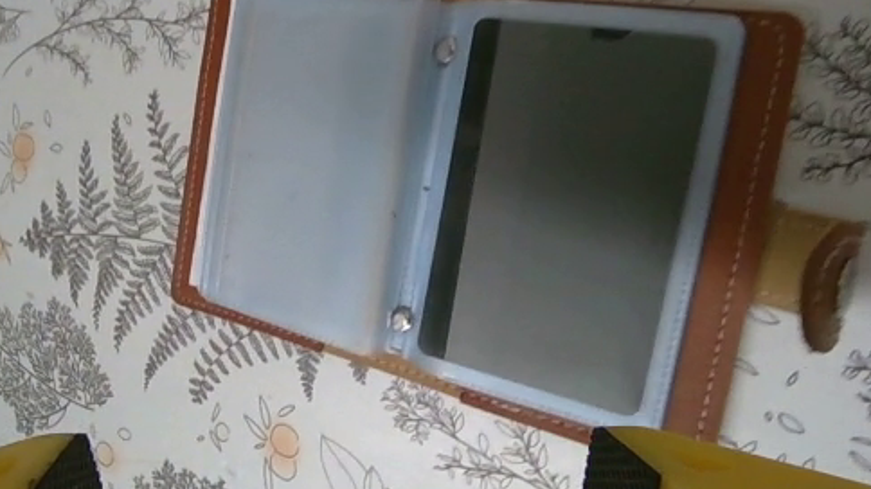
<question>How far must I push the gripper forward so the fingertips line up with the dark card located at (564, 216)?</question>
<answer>Roughly 75 mm ahead of the tips.</answer>
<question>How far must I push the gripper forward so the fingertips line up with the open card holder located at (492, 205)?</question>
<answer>Roughly 84 mm ahead of the tips.</answer>
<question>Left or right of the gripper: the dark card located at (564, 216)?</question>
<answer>Right, no doubt.</answer>
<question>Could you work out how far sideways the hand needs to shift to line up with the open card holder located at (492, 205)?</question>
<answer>38 mm right or so.</answer>
